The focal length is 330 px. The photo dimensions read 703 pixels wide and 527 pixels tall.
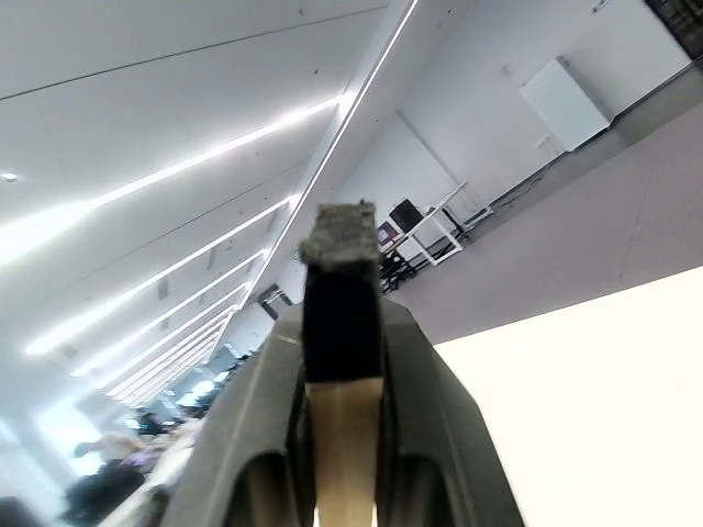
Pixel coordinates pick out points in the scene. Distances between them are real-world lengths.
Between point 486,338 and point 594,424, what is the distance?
10.16 inches

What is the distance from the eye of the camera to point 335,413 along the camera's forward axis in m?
0.07

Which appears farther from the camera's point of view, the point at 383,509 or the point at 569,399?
the point at 569,399

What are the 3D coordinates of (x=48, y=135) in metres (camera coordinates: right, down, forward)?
(-1.667, -0.817, 1.828)

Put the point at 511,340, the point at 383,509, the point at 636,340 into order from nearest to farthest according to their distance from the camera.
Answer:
the point at 383,509
the point at 636,340
the point at 511,340

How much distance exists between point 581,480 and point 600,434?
42mm

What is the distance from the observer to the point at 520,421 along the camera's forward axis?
1.094 ft

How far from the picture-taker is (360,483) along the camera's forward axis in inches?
2.82

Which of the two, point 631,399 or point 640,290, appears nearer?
point 631,399

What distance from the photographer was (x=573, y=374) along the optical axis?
1.091ft

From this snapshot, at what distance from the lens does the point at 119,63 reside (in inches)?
70.42

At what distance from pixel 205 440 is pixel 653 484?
28.1cm

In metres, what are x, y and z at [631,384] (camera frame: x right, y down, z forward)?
(0.234, 0.085, 0.277)

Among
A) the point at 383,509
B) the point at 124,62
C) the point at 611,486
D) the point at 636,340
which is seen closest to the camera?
the point at 383,509

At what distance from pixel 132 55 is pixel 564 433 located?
245.6 centimetres

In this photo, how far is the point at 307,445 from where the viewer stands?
64 millimetres

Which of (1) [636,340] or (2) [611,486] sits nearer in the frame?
(2) [611,486]

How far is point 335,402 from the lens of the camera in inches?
2.53

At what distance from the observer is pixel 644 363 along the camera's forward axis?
283 mm

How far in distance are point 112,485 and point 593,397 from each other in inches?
15.65

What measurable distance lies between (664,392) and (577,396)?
67mm

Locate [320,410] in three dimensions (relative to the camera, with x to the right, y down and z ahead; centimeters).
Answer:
(-0.6, 2.5, 6.4)

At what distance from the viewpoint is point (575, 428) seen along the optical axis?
0.921ft
